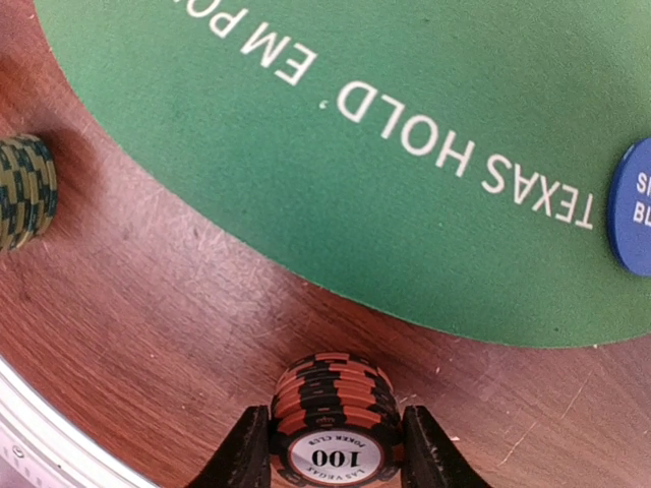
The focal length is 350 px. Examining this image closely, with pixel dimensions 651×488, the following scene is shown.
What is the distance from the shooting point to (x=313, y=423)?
0.262ft

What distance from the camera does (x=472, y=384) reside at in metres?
0.104

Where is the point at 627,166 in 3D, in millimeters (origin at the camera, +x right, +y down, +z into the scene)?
(93, -24, 78)

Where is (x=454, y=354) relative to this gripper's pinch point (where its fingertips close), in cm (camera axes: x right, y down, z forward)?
(3.8, -1.9, 0.9)

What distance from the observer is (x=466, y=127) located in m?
0.083

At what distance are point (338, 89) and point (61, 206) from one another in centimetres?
10.1

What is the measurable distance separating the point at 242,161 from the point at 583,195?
10.1cm

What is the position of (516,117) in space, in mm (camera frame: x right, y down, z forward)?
(51, -34, 81)

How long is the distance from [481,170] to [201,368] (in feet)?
0.352

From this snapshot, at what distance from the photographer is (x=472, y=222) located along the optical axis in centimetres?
8.9

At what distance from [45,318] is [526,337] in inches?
7.20

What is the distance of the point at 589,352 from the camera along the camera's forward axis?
100mm

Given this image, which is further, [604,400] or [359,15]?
[604,400]

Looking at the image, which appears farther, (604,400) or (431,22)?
(604,400)

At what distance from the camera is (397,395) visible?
0.106m

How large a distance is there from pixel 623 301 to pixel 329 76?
0.410 ft

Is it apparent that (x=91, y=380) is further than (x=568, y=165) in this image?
Yes

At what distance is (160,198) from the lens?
93mm

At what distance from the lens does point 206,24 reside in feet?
0.257

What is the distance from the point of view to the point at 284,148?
0.284 ft

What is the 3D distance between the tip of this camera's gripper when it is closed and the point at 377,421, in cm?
1.7

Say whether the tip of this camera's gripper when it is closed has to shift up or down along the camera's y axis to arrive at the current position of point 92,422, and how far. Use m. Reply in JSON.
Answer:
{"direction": "down", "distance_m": 0.031}

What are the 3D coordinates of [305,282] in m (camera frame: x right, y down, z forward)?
(-0.007, 0.011, 0.097)

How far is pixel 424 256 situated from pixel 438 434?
0.155 feet

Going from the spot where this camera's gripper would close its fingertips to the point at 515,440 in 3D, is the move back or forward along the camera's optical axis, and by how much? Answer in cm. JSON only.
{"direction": "forward", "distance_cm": 1.9}
